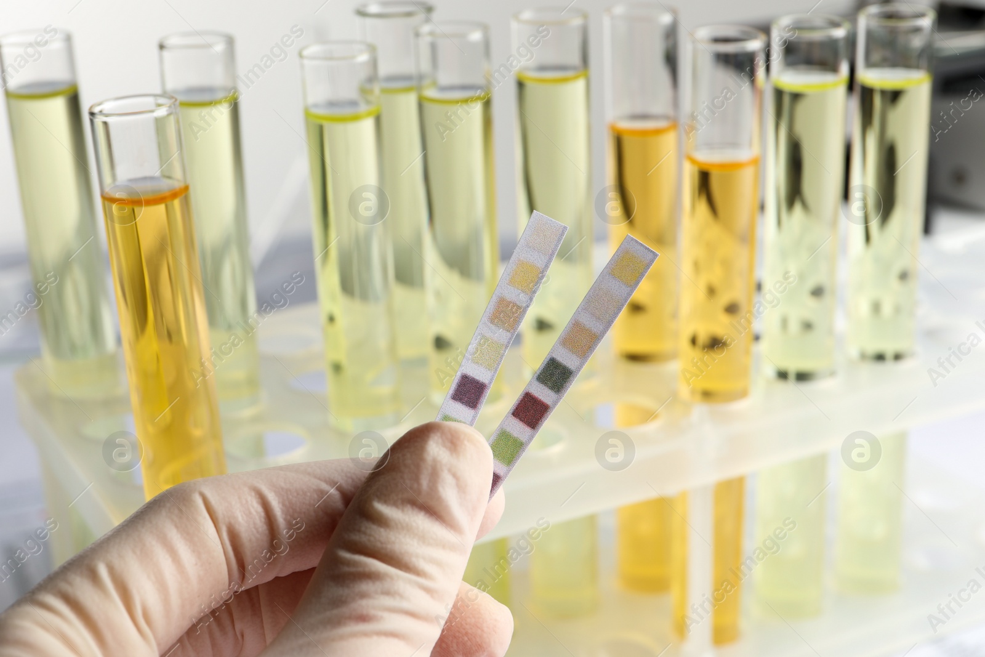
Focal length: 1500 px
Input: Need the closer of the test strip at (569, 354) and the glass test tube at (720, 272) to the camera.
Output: test strip
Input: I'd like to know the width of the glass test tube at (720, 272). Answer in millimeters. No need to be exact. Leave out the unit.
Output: 14
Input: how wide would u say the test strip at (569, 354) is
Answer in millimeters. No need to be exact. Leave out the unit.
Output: 6
